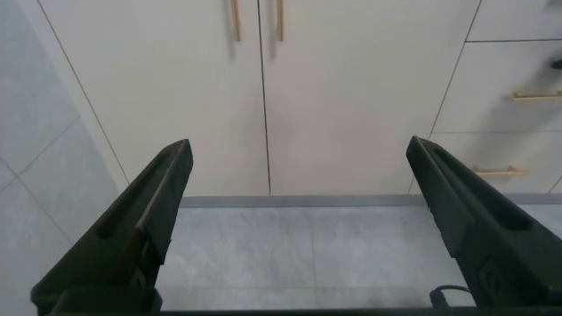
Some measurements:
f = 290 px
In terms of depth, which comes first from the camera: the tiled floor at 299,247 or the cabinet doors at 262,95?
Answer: Closer: the cabinet doors
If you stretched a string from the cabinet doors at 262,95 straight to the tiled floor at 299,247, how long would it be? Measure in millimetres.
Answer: Roughly 478 millimetres.
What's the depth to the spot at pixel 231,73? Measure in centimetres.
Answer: Looks like 62.7 centimetres.
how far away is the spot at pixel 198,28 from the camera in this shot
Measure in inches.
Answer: About 22.2 inches from the camera.
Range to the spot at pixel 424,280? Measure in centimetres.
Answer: Estimated at 78.0 centimetres.
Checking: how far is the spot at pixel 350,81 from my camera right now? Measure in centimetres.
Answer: Estimated at 63.7 centimetres.
